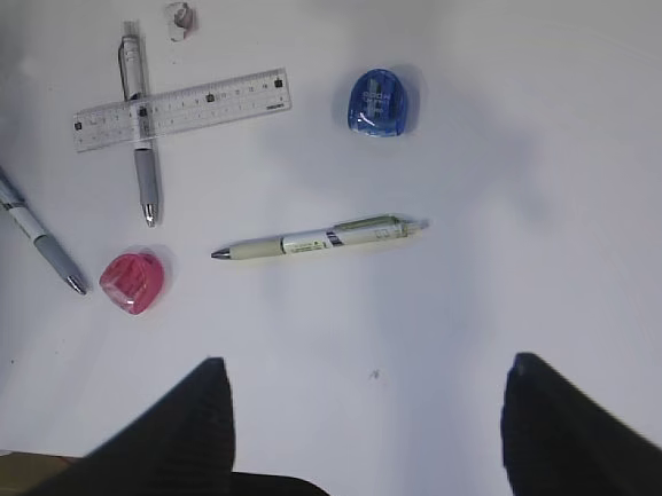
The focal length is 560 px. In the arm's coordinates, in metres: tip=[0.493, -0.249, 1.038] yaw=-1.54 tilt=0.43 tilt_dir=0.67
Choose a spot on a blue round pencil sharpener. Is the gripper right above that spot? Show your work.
Blue round pencil sharpener: pixel (379, 102)
Spot straight below the gripper: (456, 260)
Offset right in the image: about -0.048 m
Offset up in the image: about 0.100 m
Image right, in the arm's axes = (cos(yaw), sin(yaw)) = (cos(-1.54), sin(-1.54)) = (0.031, -1.000)
Image up, in the arm's axes = (-sin(yaw), cos(yaw)) = (1.000, 0.031)
Move = offset right * image right + offset up * image up = -0.048 * (0.031, -1.000) + 0.100 * (1.000, 0.031) = (0.099, 0.051) m
Goal = tip + move = (0.493, -0.249) + (0.099, 0.051) = (0.592, -0.198) m
Distance to move = sqrt(0.099^2 + 0.051^2) = 0.111 m
Lined up (within 0.02 m)? 0.111 >= 0.02, so no
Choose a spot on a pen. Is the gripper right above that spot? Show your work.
Pen: pixel (381, 228)
Spot straight below the gripper: (456, 260)
Offset right in the image: about -0.047 m
Offset up in the image: about 0.020 m
Image right, in the arm's axes = (cos(yaw), sin(yaw)) = (cos(-1.54), sin(-1.54)) = (0.031, -1.000)
Image up, in the arm's axes = (-sin(yaw), cos(yaw)) = (1.000, 0.031)
Move = offset right * image right + offset up * image up = -0.047 * (0.031, -1.000) + 0.020 * (1.000, 0.031) = (0.019, 0.048) m
Goal = tip + move = (0.493, -0.249) + (0.019, 0.048) = (0.512, -0.201) m
Distance to move = sqrt(0.019^2 + 0.048^2) = 0.052 m
Lined up (within 0.02 m)? 0.052 >= 0.02, so no
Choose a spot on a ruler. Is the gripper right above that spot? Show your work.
Ruler: pixel (256, 94)
Spot straight below the gripper: (456, 260)
Offset right in the image: about -0.140 m
Offset up in the image: about 0.112 m
Image right, in the arm's axes = (cos(yaw), sin(yaw)) = (cos(-1.54), sin(-1.54)) = (0.031, -1.000)
Image up, in the arm's axes = (-sin(yaw), cos(yaw)) = (1.000, 0.031)
Move = offset right * image right + offset up * image up = -0.140 * (0.031, -1.000) + 0.112 * (1.000, 0.031) = (0.108, 0.143) m
Goal = tip + move = (0.493, -0.249) + (0.108, 0.143) = (0.601, -0.106) m
Distance to move = sqrt(0.108^2 + 0.143^2) = 0.179 m
Lined up (within 0.02 m)? 0.179 >= 0.02, so no
